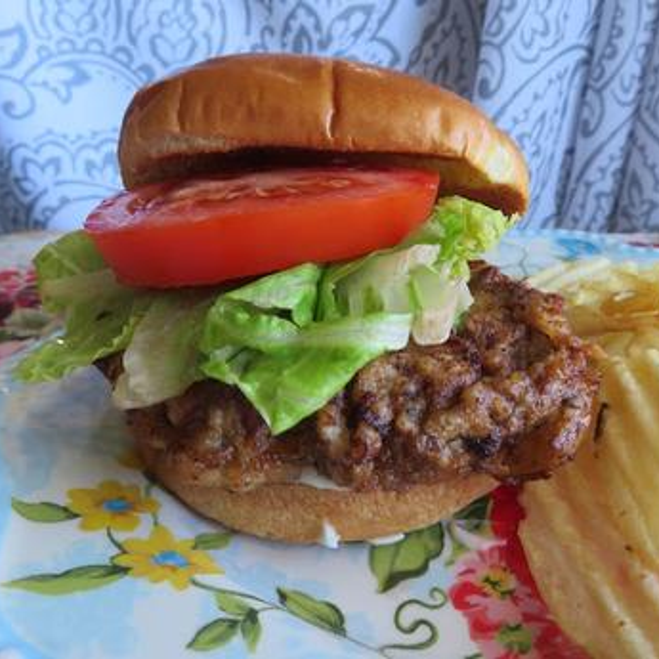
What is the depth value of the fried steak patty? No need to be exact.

14 inches.

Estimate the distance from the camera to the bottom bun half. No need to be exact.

14 inches.

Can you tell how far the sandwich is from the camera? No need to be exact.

14 inches.

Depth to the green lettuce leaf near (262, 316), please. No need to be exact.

14 inches.

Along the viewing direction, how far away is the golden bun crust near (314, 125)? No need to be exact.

14 inches.

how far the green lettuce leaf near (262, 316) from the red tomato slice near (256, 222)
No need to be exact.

1 inch.

